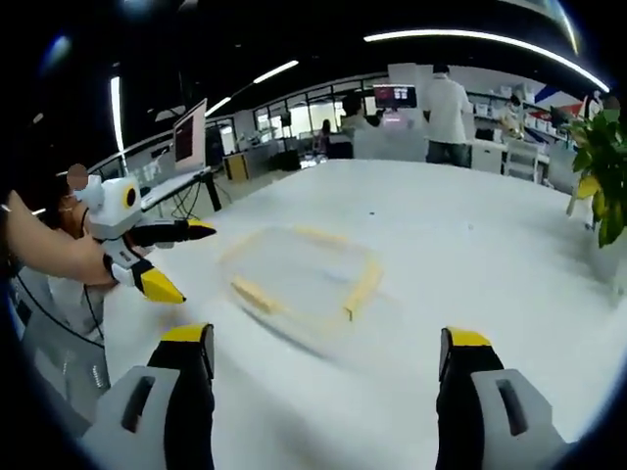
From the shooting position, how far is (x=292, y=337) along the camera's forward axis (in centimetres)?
20.9

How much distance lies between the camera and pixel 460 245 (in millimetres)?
292

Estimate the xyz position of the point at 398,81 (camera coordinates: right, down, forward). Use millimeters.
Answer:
(1926, -3944, 3867)

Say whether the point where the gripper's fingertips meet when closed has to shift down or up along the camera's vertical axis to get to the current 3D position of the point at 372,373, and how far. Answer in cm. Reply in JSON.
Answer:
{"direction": "down", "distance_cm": 6.9}

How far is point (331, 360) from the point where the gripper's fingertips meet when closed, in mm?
82

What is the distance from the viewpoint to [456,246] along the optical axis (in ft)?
0.96

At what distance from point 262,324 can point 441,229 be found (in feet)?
1.11

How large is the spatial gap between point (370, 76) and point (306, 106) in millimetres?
1947

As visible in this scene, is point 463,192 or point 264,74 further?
point 264,74

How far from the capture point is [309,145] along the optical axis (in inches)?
184.55

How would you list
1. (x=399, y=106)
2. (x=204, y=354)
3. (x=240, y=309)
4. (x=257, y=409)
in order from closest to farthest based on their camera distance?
(x=204, y=354), (x=257, y=409), (x=240, y=309), (x=399, y=106)

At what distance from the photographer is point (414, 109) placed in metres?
2.48

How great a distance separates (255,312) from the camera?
246 millimetres

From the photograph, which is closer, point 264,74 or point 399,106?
point 399,106

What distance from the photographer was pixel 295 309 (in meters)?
0.24

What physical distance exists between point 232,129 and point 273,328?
6554 mm

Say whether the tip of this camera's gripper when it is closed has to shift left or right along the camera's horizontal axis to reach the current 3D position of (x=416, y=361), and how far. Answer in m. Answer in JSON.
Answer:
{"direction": "right", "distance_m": 0.079}

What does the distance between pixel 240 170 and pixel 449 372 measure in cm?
532.0

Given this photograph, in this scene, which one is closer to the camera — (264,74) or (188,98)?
(188,98)

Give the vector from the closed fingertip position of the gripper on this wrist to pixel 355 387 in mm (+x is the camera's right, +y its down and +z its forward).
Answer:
(19, 78, 22)

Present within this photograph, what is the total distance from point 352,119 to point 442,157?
1096 millimetres

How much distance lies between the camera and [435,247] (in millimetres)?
301

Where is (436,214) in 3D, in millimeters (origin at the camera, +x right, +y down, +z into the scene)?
(243, -50, 392)

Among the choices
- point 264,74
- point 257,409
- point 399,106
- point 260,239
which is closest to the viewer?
point 257,409

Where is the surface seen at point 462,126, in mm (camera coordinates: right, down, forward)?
(1574, -1246, 1672)

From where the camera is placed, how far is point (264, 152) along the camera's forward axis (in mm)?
4694

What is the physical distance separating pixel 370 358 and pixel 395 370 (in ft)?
0.09
